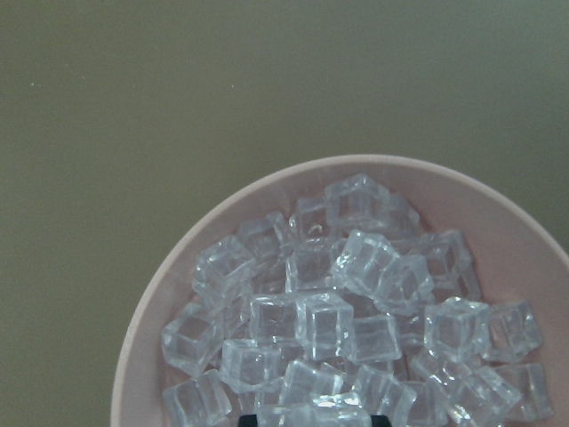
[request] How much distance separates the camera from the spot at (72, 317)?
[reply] 25.0 cm
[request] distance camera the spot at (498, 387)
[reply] 18.6 cm
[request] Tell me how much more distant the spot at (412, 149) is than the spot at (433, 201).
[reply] 8.2 cm
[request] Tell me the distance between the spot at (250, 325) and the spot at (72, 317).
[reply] 12.4 cm
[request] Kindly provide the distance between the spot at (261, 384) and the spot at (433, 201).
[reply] 11.8 cm
